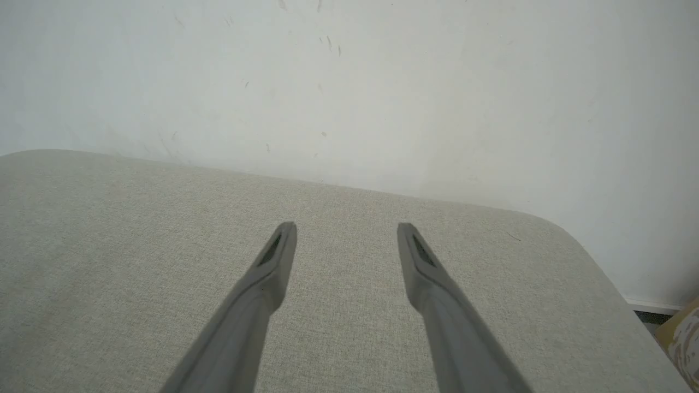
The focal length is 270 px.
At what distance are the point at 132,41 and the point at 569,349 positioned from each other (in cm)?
82.0

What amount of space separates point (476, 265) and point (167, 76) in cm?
65.5

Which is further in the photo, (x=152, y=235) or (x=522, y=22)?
(x=522, y=22)

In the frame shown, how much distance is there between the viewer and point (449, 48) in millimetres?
419

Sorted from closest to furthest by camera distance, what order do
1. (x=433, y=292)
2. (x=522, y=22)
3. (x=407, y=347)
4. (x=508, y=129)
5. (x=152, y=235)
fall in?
1. (x=433, y=292)
2. (x=407, y=347)
3. (x=152, y=235)
4. (x=522, y=22)
5. (x=508, y=129)

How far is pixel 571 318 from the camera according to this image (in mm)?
265

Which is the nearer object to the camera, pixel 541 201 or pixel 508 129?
pixel 508 129

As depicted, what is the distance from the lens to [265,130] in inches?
21.92

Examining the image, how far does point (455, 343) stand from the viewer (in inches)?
2.49

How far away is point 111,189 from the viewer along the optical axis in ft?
1.247

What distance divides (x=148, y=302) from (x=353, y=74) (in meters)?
0.440

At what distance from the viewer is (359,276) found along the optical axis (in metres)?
0.278

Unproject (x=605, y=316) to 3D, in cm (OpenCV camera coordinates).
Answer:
(27.3, 10.8, 27.3)

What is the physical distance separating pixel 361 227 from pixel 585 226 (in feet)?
1.688

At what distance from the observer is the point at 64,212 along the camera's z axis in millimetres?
325

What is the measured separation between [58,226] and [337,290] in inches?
13.47

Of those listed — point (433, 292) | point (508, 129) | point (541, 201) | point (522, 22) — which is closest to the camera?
point (433, 292)

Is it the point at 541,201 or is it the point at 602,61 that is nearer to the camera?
the point at 602,61

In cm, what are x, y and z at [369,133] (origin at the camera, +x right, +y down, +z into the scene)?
(3.8, -16.0, 52.0)

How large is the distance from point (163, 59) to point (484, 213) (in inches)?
25.86

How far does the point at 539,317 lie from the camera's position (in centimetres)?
26.0

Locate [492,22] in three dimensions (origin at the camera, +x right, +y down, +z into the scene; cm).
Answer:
(21.3, -28.8, 39.0)

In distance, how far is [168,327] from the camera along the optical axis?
217 millimetres
